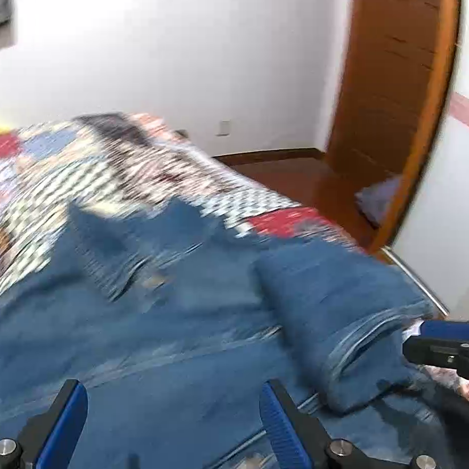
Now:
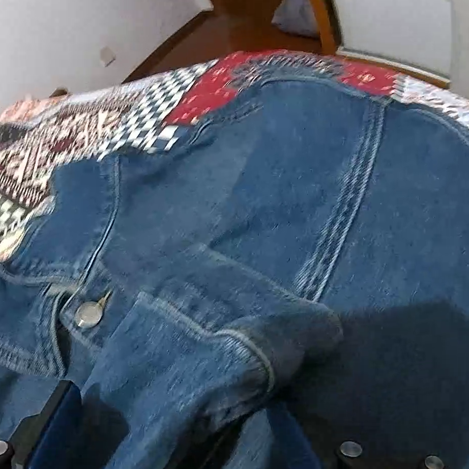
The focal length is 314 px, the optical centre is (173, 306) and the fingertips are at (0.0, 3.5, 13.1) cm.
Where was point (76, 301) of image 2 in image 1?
[152, 268]
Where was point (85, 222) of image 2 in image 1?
[174, 237]
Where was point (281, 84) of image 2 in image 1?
[319, 248]
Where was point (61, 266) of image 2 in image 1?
[151, 248]
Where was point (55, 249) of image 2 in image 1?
[150, 237]
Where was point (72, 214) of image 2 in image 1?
[171, 229]
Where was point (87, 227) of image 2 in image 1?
[174, 240]
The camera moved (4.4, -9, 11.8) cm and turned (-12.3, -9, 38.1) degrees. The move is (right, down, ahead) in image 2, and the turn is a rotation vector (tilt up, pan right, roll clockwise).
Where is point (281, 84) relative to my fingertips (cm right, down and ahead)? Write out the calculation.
In image 1: (319, 248)
Lens distortion: too large to triangulate
Depth by eye: about 16.8 cm
Right of the camera: about 7.5 cm
Down from the camera: about -15.4 cm
From the fingertips = (right, down, depth) - fingertips = (7.5, -15.4, 16.8) - (0.0, 3.5, 13.1) = (7.5, -18.9, 3.7) cm
Is that point where the fingertips would close? no
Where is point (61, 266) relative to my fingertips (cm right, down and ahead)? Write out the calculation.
In image 1: (151, 248)
Lens distortion: small
Without the rotation = (151, 248) rotated by (12.3, 9, -38.1) degrees = (142, 192)
Shift in x = 142 - 61 = 81 px
Pixels from centre = 142 - 173 = -31 px
Depth = (focal length * move right - pixels from centre * move ahead) / shift = (314 * 4.4 - (-31) * 11.8) / 81 = (1381.6 - (-365.8)) / 81 = 1747.4 / 81 = 21.6 cm
Right of the camera: about -8.1 cm
Down from the camera: about -2.9 cm
From the fingertips = (right, down, depth) - fingertips = (-8.1, -2.9, 21.6) - (0.0, 3.5, 13.1) = (-8.1, -6.4, 8.5) cm
Is that point where the fingertips would close? no
